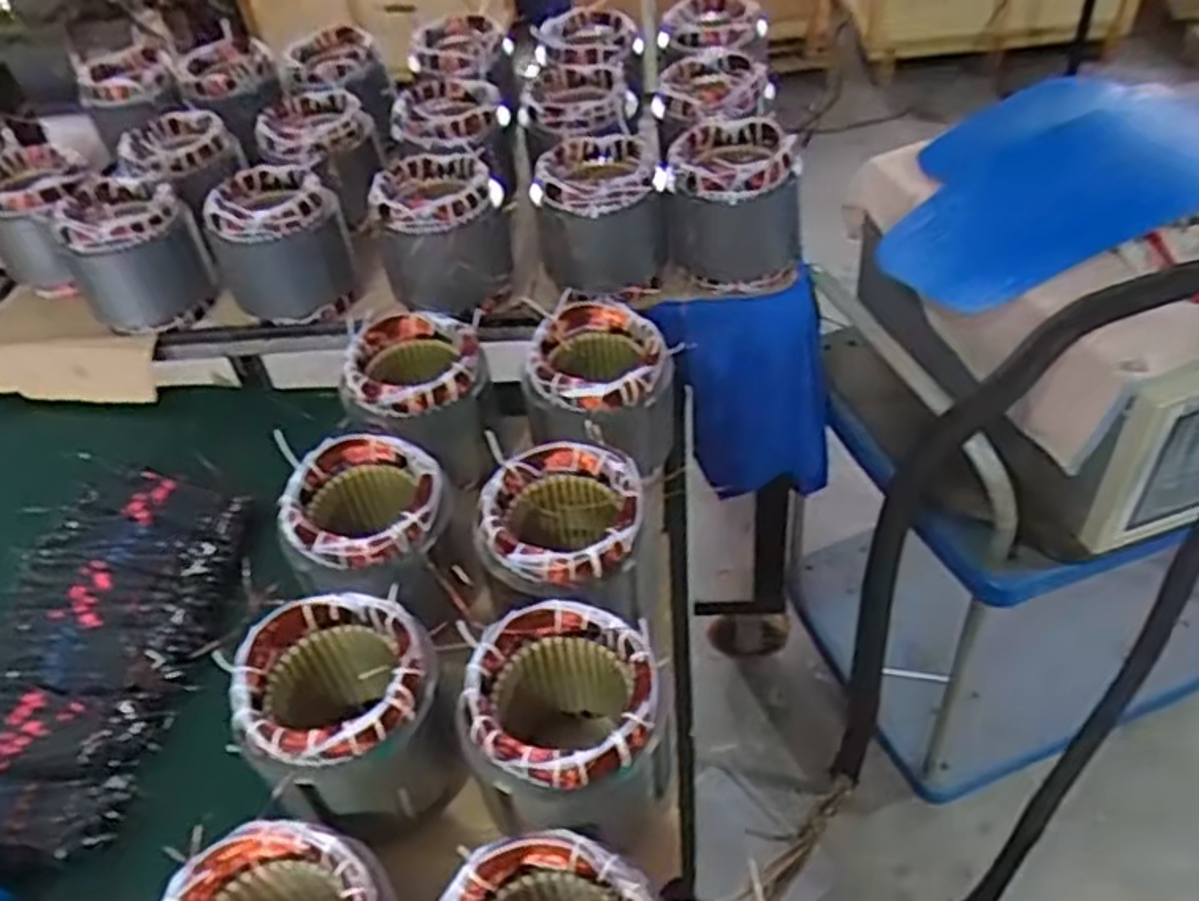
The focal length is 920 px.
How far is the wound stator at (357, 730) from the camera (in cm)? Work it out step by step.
Edges: (230, 715), (452, 715)
Physical size ≈ 17.9 cm
Size in the image = 452 - 230 = 222 px
Distance = focal length × physical size / size in the image = 920 × 17.9 / 222 = 74.2 cm
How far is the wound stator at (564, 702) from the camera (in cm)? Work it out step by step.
Edges: (560, 599), (560, 827)
Physical size ≈ 17.7 cm
Size in the image = 827 - 599 = 228 px
Distance = focal length × physical size / size in the image = 920 × 17.7 / 228 = 71.4 cm
